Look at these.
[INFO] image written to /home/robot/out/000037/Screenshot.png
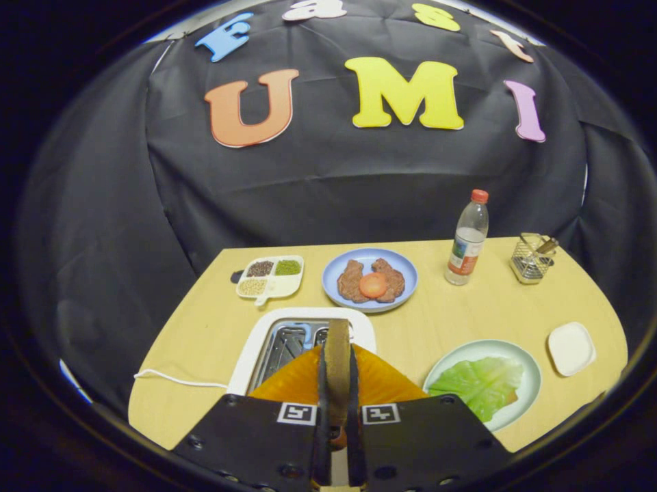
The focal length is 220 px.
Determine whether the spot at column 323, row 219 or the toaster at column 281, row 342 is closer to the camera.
the toaster at column 281, row 342
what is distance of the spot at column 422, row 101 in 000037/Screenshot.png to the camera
roughly 49.3 cm
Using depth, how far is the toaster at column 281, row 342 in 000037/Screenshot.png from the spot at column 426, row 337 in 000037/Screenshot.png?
roughly 26.0 cm
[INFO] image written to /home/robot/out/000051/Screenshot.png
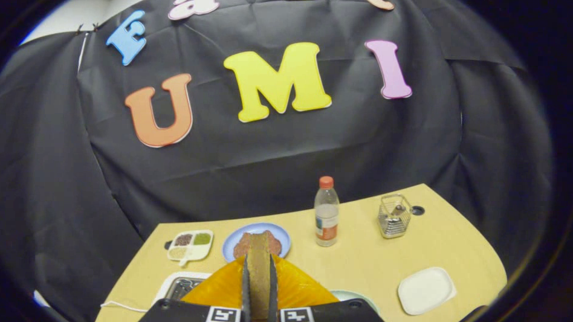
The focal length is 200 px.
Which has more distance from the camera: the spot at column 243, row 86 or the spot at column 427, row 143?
the spot at column 427, row 143
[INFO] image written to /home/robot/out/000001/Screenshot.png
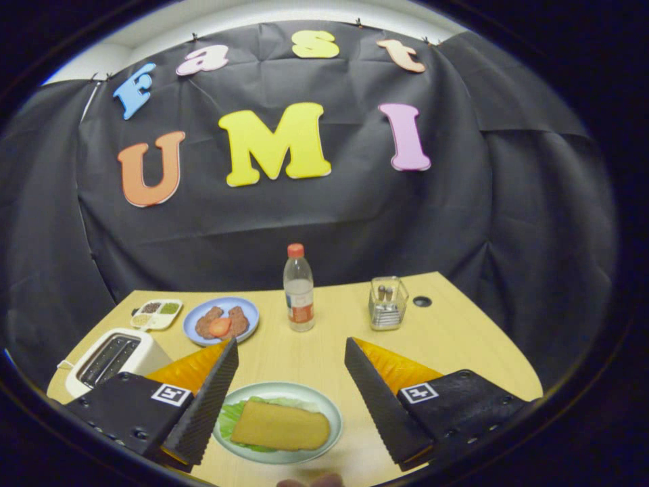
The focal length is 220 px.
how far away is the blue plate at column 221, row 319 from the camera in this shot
roughly 46.8 cm
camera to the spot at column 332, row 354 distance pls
roughly 39.7 cm
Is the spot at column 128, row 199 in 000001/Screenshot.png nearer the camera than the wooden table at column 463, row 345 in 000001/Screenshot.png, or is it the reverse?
the wooden table at column 463, row 345 in 000001/Screenshot.png
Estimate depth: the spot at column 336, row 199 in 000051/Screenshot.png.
roughly 45.6 cm
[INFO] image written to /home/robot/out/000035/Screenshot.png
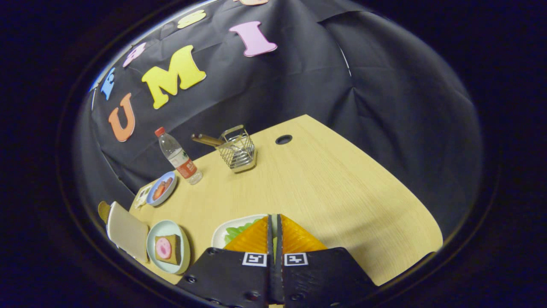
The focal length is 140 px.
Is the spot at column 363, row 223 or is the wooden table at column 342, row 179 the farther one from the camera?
the wooden table at column 342, row 179
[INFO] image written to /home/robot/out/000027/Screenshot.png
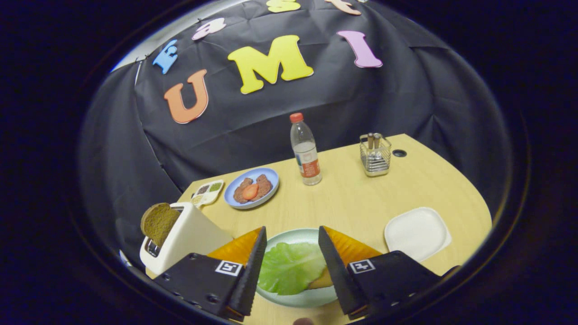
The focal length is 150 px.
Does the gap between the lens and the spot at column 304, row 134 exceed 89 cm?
no
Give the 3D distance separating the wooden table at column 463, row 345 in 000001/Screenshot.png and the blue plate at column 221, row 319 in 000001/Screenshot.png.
roughly 58.5 cm
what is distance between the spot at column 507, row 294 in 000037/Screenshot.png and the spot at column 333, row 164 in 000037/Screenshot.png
roughly 63.0 cm
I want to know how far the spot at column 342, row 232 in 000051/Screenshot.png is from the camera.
roughly 54.4 cm
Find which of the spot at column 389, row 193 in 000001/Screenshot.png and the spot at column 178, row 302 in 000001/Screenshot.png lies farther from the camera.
the spot at column 389, row 193 in 000001/Screenshot.png
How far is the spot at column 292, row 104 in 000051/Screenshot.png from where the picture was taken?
roughly 71.9 cm
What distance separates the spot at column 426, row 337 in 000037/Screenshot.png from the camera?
roughly 32.2 cm
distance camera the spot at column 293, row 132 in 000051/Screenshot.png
roughly 74.8 cm
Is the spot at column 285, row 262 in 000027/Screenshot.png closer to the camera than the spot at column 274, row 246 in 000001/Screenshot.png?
yes
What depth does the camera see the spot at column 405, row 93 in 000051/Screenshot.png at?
roughly 69.5 cm
